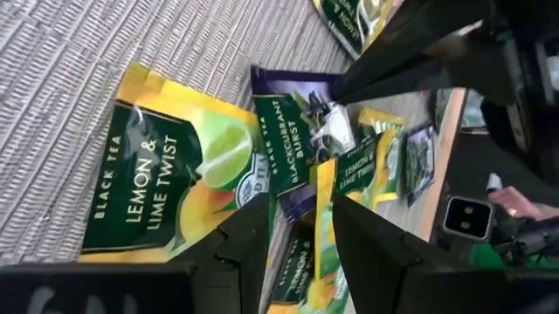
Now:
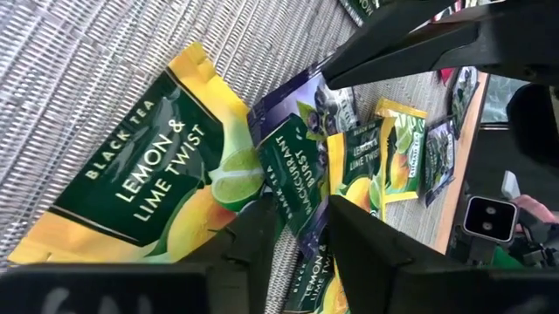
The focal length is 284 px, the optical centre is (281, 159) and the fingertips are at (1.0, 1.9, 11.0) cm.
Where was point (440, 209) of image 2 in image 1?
[421, 210]
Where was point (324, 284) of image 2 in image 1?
[308, 278]
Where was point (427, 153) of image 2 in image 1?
[407, 157]
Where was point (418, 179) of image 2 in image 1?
[398, 181]
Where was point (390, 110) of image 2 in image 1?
[372, 118]
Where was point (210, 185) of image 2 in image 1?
[201, 178]
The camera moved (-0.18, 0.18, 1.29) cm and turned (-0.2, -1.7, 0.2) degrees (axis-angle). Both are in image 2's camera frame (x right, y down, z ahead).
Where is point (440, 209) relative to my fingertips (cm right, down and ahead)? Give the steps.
Match in image 1: (421, 210)
Lens distortion: small
With the camera's turn undone = (421, 210) rotated by (0.2, 1.7, -0.2) degrees = (432, 209)
Parallax in x = 432 - 440 = -8 px, too small to triangulate
Estimated depth: about 28.1 cm
Right of the camera: about 15.9 cm
Down from the camera: about 5.0 cm
Offset = (right, down, depth) - fingertips = (15.9, 5.0, 28.1) - (1.0, 1.9, 11.0) = (14.9, 3.1, 17.1) cm
Between the fingers? no
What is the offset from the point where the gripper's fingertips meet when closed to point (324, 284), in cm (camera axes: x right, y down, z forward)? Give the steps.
Match in image 1: (308, 278)
Lens distortion: small
With the camera's turn undone = (308, 278) rotated by (0.2, 1.7, -0.2) degrees = (317, 277)
Parallax in x = 317 - 324 = -7 px, too small to triangulate
Estimated depth: about 13.8 cm
Right of the camera = (x - centre x) * depth / focal length = (324 - 281) * 13.8 / 284 = 2.1 cm
Down from the camera = (y - centre y) * depth / focal length = (284 - 159) * 13.8 / 284 = 6.1 cm
Offset = (right, down, depth) - fingertips = (2.1, 6.1, 13.8) - (1.0, 1.9, 11.0) = (1.1, 4.2, 2.8) cm
Between the fingers? no
